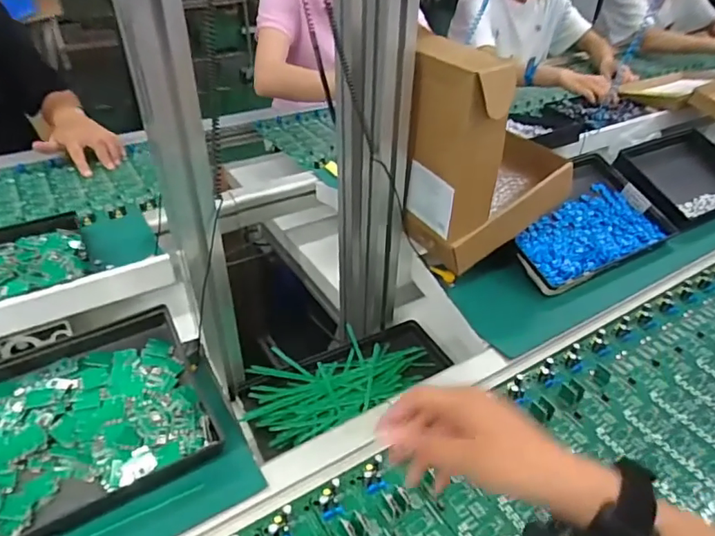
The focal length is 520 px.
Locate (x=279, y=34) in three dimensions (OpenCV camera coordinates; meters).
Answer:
(-0.173, -0.519, 1.176)

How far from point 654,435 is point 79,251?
77.5 centimetres

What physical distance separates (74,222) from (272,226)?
14.37 inches

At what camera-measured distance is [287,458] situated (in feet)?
1.72

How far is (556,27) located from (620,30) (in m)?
0.42

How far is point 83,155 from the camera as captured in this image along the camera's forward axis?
1017mm

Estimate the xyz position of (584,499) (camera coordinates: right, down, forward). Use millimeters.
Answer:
(133, 136, 303)

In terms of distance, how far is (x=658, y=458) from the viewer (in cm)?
53.0

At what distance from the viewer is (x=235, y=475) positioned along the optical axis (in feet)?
1.63

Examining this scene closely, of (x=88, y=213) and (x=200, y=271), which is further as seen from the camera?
(x=88, y=213)

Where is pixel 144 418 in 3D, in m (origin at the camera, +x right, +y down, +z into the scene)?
(-0.205, 0.145, 0.515)

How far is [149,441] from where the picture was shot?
1.626 feet

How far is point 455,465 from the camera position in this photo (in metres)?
0.33

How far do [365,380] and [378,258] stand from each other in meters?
0.17

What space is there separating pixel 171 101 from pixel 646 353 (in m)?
0.61

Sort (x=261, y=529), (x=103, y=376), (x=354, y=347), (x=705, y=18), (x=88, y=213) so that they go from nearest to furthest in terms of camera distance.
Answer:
(x=261, y=529) < (x=103, y=376) < (x=354, y=347) < (x=88, y=213) < (x=705, y=18)

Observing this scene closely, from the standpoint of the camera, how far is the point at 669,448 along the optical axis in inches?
21.26

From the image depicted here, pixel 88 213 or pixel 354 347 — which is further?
pixel 88 213

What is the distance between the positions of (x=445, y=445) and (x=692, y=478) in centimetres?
34.5

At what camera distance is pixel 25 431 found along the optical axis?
49.1 centimetres

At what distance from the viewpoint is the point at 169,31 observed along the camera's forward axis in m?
0.44

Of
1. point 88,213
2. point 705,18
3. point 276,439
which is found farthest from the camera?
point 705,18

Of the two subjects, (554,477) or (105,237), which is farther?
(105,237)
